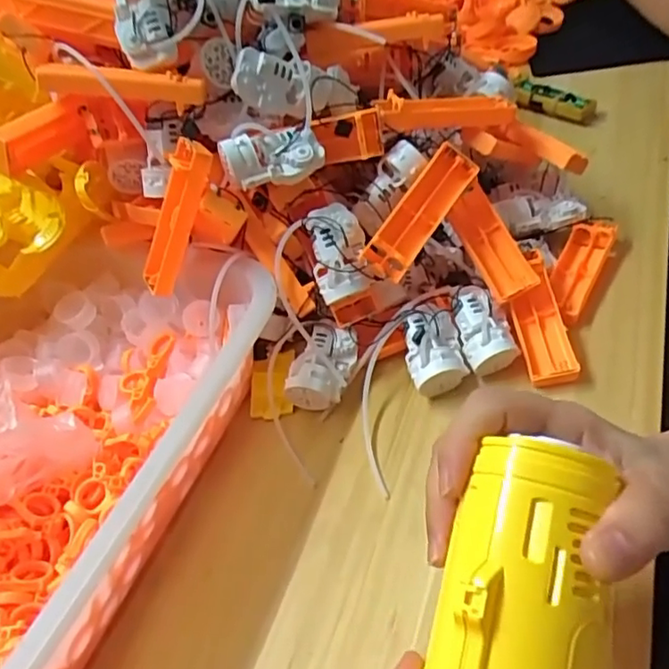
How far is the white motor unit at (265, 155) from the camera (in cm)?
42.2
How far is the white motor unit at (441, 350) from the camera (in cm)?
43.8
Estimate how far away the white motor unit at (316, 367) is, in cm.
44.3
